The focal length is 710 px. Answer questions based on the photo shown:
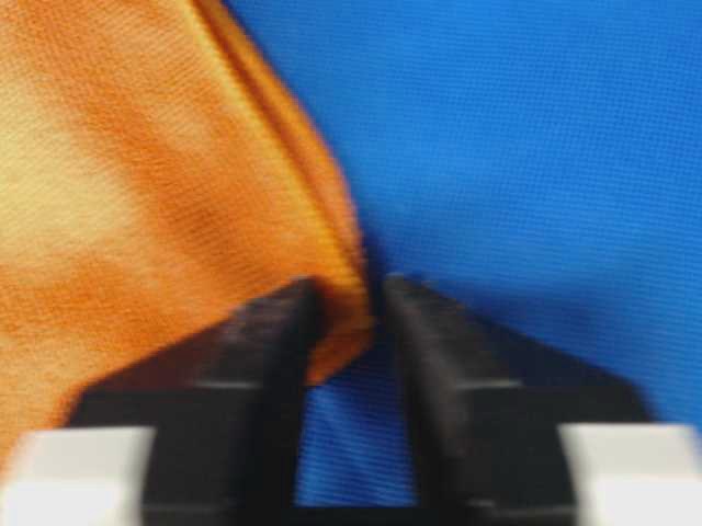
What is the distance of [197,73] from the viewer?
0.608 feet

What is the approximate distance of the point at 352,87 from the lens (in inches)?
7.08

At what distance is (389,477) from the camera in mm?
167

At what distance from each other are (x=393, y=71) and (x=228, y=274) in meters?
0.066

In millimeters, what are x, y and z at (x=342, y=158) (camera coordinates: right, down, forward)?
(-1, -29, 177)

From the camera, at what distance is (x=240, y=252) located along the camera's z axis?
180 millimetres

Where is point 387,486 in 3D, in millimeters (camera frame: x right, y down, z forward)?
(10, 50, 168)

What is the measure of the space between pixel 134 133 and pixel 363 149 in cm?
5.7

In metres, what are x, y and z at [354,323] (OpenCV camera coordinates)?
(0.002, 0.012, 0.175)

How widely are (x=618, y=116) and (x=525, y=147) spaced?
0.072 feet

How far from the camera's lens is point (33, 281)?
0.183 m

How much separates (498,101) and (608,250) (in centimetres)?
4.5

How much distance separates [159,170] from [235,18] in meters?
0.046

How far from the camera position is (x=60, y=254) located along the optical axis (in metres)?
0.184

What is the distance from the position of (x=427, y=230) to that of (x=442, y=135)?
0.024 metres

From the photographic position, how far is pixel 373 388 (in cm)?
17.2

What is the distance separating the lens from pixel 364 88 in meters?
0.179

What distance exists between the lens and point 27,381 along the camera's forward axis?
18.0 centimetres
